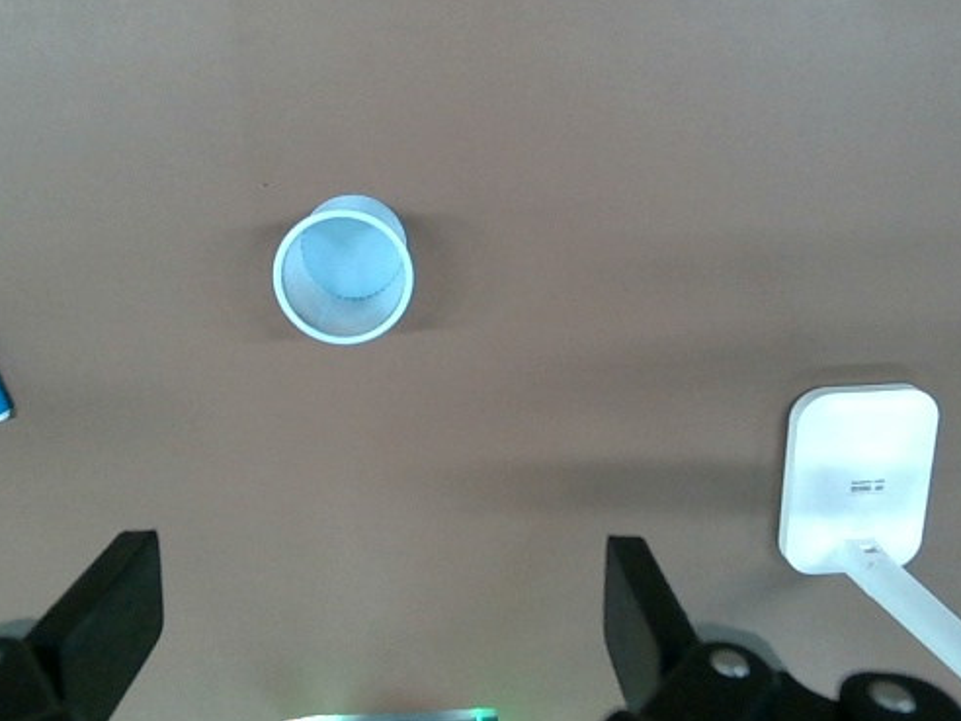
Taken left-right from the claw, the cup at 344,276 is located 6.0cm left.
Measured along the approach axis, the fingertips are short of the cup at 344,276 by 42.7cm.
In the end effector frame, the vertical misalignment between the approach axis and the cup at 344,276 is 1.2cm up.
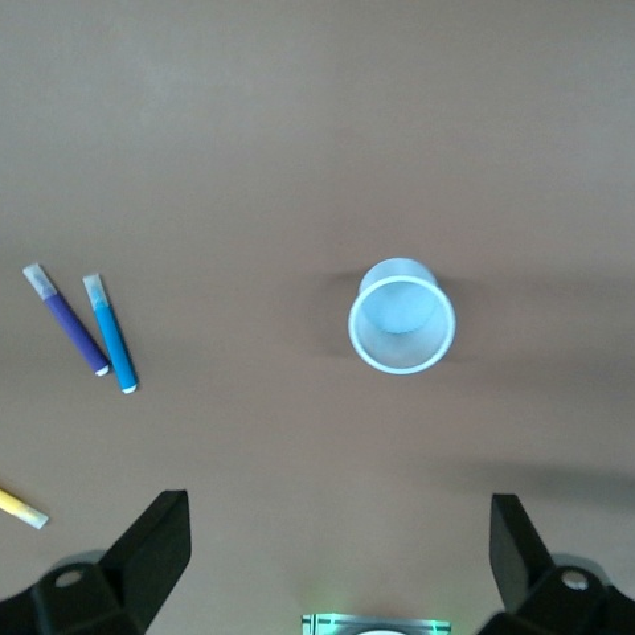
Taken left-right from the claw, the cup is located 3.7cm right.
Measured along the approach axis, the fingertips are short of the cup by 38.0cm.
In the end effector frame, the vertical misalignment between the approach axis and the cup is 1.5cm up.
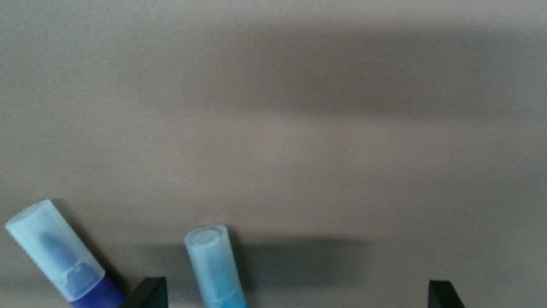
Taken left-right from the claw, the blue marker at 208,243 is located 3.5cm left.
In the end effector frame, the vertical misalignment between the approach axis and the blue marker at 208,243 is 1.7cm up.
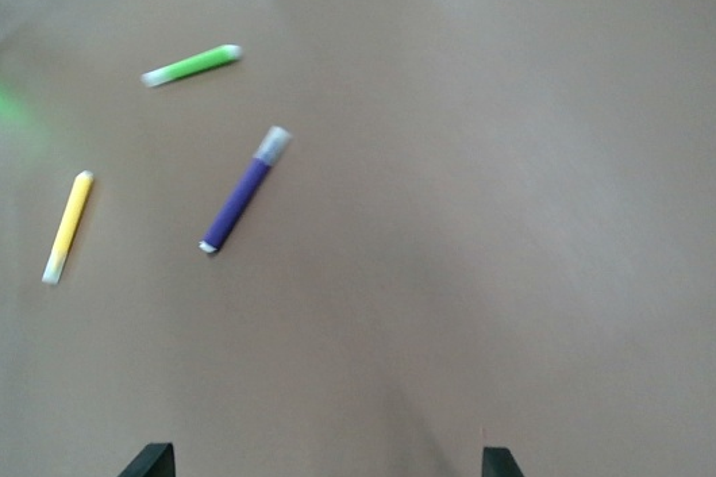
Taken left-right from the claw, the marker at 276,138 is located 7.1cm left.
In the end effector frame, the vertical misalignment between the approach axis and the marker at 276,138 is 14.2cm up.
